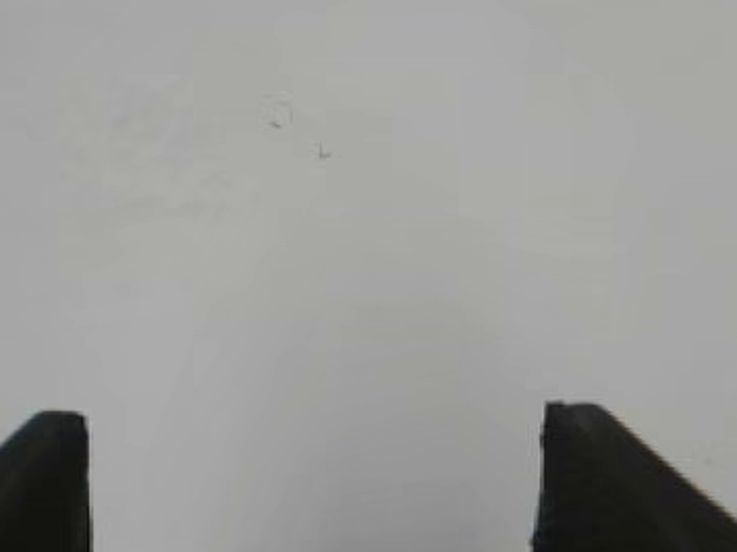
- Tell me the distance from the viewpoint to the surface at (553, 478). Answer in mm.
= 116
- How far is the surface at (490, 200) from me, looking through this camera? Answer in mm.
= 458
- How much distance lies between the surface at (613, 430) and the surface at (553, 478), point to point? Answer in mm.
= 10
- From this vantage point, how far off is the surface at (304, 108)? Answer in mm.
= 480
